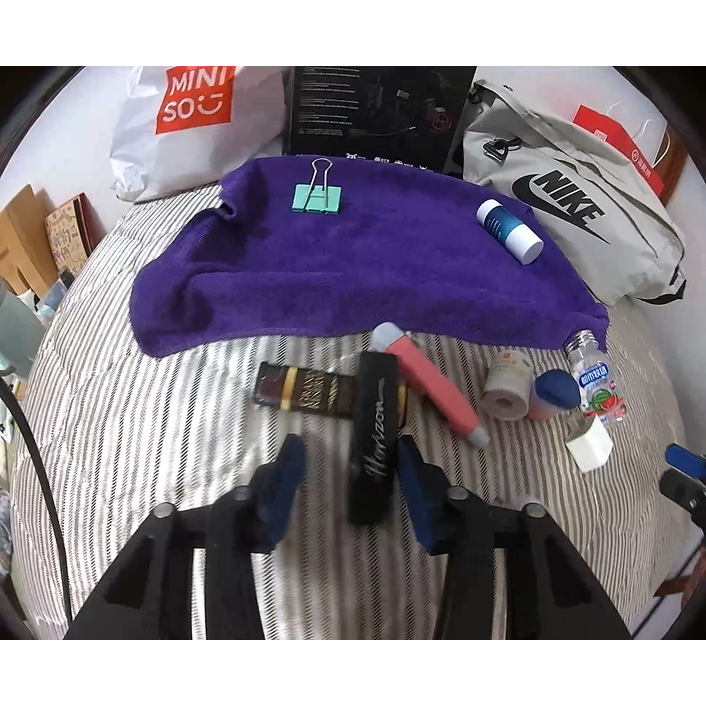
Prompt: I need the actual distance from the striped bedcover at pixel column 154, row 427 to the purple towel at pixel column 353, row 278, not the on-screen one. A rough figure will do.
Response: 0.13m

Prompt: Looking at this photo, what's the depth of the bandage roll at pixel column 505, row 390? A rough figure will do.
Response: 0.13m

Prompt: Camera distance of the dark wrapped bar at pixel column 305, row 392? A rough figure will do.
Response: 0.13m

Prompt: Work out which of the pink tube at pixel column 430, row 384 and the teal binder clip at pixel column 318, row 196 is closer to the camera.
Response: The pink tube

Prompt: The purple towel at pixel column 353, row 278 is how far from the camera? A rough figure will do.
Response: 0.13m

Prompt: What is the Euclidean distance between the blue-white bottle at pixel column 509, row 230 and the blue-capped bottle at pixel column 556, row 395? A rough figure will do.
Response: 0.18m

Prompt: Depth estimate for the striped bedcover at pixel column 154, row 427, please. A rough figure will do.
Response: 0.12m

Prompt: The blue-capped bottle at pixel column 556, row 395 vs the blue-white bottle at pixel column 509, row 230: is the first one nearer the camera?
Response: Yes

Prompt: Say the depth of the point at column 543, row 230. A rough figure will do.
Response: 0.22m

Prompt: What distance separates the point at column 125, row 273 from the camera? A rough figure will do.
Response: 0.17m

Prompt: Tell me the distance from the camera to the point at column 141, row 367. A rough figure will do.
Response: 0.13m

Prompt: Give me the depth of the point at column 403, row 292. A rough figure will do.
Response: 0.13m

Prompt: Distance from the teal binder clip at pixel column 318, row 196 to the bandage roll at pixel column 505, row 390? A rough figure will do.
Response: 0.21m

